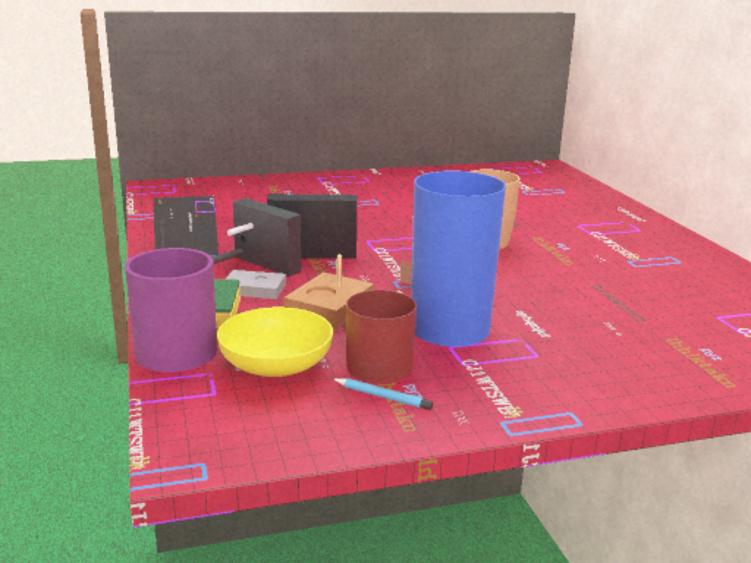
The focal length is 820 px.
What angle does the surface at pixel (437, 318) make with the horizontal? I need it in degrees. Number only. 89
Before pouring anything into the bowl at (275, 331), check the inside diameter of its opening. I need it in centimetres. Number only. 12
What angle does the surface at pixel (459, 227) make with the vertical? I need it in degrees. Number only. 1
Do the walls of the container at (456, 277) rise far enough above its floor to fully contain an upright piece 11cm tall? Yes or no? yes
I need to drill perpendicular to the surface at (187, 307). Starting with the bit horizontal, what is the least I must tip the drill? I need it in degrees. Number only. 0
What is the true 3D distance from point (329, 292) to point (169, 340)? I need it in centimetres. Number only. 24
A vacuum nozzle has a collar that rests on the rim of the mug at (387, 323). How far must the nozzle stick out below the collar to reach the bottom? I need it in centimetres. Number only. 7
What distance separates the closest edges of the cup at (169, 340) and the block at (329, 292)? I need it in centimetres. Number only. 11
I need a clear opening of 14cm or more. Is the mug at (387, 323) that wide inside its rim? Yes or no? no
